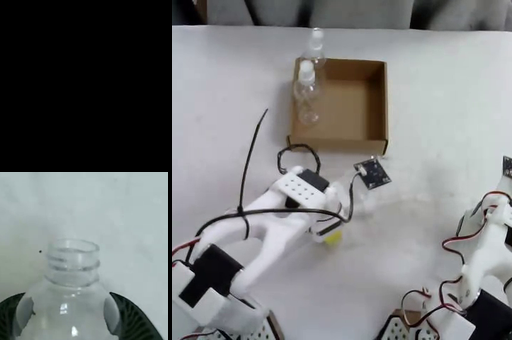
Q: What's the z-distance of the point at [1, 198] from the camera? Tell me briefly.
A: About 5.1 inches from the camera.
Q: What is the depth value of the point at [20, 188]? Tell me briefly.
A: Looks like 5.1 inches.
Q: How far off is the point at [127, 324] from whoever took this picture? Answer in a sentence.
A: It's 4.3 inches away.
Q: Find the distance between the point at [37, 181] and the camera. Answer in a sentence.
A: It's 5.1 inches away.
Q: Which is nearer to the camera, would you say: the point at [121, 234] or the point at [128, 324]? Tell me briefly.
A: Going with the point at [128, 324].
